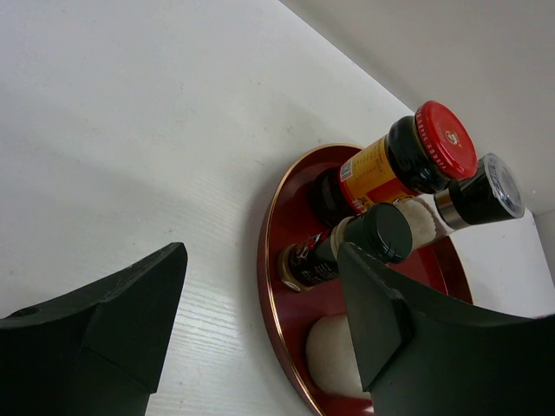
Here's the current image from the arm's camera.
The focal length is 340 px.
The gripper's remaining advance to be level with the red dish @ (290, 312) is 3.0 cm.
The approach depth from the fingertips to the red-capped bottle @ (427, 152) is about 10.2 cm.
For the fingers to line up with the red-capped bottle, the hand should shift 11.5 cm to the right.
In the photo, the red dish is found to the right of the gripper.
